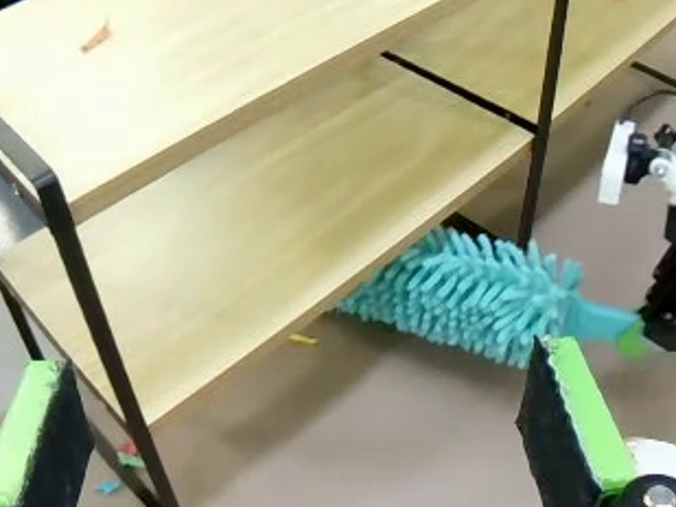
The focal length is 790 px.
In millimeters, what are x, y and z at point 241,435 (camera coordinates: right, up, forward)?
(-77, -151, 637)

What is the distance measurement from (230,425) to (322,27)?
0.353 meters

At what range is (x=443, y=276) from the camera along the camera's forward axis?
614 millimetres

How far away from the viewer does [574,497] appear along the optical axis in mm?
113

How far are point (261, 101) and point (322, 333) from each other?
0.357 metres

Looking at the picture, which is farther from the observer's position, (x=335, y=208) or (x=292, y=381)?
(x=292, y=381)

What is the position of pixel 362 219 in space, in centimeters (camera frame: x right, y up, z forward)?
(1.8, 2.5, 58.2)

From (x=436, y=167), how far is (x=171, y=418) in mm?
287

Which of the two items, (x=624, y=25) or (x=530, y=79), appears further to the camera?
(x=624, y=25)

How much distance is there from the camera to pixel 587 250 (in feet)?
2.532

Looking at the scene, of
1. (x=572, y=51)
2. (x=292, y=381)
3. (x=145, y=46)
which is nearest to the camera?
(x=145, y=46)

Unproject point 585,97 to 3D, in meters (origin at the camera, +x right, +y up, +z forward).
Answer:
(0.226, 0.138, 0.688)

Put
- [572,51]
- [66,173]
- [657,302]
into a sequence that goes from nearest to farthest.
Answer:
1. [66,173]
2. [657,302]
3. [572,51]

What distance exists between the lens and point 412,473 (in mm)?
613

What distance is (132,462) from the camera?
1.977 feet

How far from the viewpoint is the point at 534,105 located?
0.670m

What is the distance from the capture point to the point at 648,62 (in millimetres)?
993

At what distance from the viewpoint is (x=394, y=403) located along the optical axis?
65.7 centimetres

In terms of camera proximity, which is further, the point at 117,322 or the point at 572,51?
the point at 572,51

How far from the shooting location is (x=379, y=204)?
594 mm

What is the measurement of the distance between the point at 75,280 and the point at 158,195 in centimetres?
26.3

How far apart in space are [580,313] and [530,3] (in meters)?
0.370

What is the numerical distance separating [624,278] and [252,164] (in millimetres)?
381
